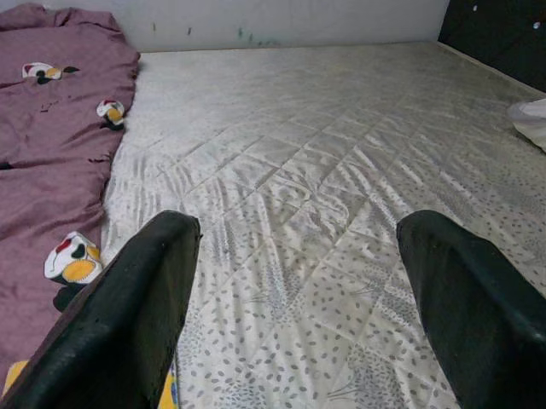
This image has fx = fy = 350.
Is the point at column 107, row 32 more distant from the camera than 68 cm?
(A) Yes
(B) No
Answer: (A)
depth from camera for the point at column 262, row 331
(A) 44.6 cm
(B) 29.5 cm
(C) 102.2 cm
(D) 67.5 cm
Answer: (A)
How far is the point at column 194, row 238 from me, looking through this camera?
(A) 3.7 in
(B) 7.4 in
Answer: (A)
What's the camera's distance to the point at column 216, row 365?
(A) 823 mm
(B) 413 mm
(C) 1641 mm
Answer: (B)
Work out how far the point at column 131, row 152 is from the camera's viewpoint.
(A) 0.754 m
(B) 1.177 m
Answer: (A)
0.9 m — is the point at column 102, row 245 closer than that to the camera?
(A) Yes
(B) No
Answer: (A)
